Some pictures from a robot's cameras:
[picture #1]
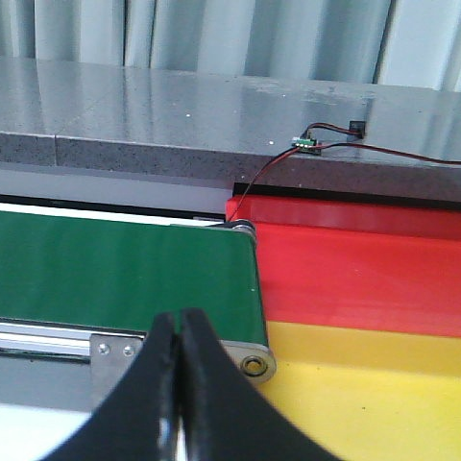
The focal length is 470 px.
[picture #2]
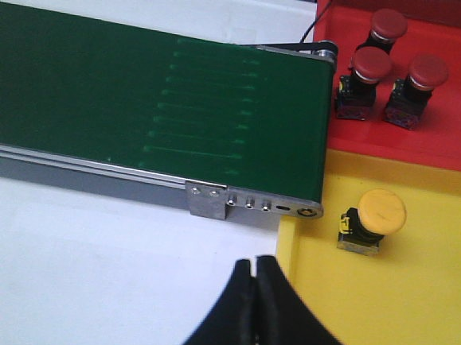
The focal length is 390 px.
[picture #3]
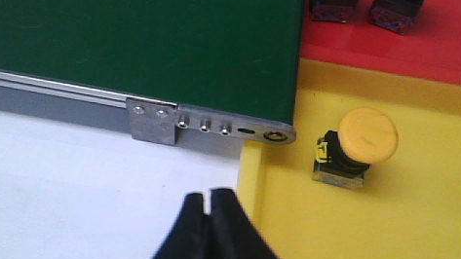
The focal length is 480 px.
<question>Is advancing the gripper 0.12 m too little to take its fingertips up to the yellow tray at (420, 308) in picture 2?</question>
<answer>Yes.</answer>
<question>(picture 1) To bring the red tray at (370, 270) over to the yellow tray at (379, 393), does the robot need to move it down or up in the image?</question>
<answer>Down.</answer>
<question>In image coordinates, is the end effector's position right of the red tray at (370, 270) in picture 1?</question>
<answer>No.</answer>
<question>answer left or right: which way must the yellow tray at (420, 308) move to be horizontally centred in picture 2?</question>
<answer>Left.</answer>
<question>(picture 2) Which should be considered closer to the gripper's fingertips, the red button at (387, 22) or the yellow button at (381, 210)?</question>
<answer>The yellow button.</answer>
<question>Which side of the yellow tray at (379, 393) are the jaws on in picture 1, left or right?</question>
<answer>Left.</answer>
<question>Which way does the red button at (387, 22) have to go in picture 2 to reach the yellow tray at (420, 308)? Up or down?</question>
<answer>Down.</answer>
